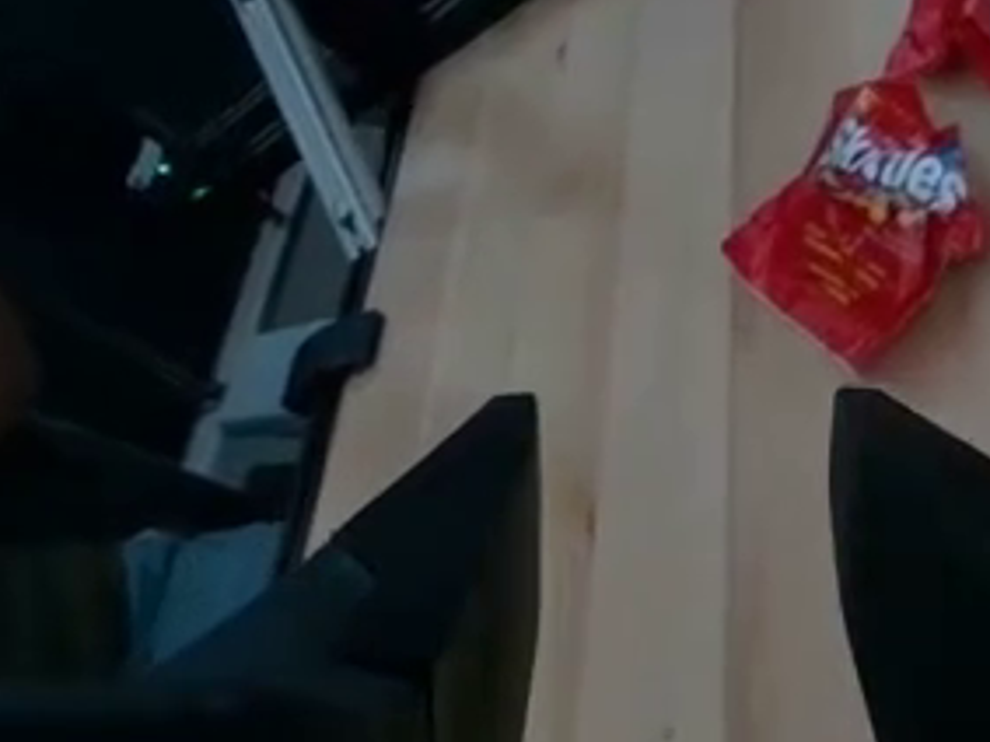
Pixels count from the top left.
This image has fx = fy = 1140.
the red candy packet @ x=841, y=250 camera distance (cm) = 28.8
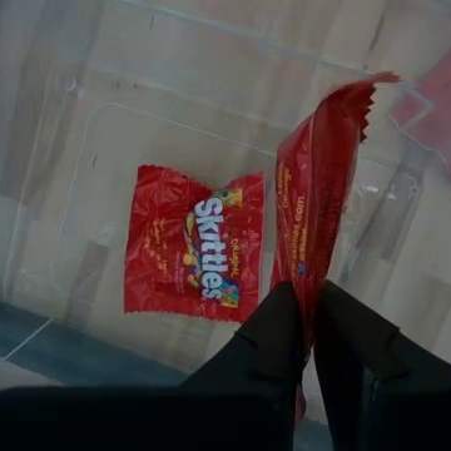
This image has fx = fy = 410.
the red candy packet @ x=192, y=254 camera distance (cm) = 20.6
